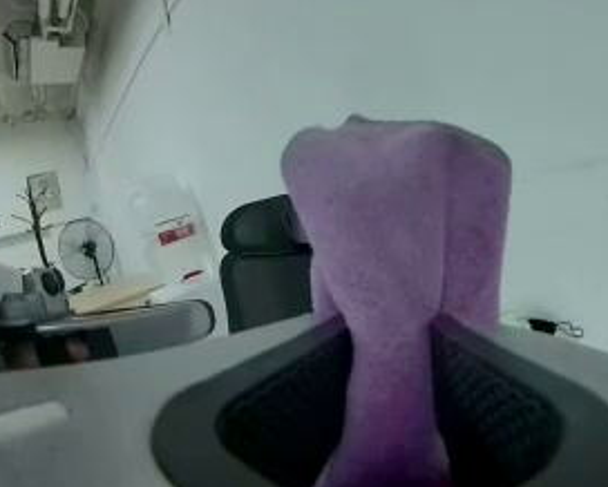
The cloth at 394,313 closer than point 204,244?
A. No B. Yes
B
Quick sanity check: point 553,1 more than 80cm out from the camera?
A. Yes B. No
B
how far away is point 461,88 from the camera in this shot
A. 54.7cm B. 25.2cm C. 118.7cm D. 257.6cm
A
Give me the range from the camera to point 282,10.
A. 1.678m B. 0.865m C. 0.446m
B
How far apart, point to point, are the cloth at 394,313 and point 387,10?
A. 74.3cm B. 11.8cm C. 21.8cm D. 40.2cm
A
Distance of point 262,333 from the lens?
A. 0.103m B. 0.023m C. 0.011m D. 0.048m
A
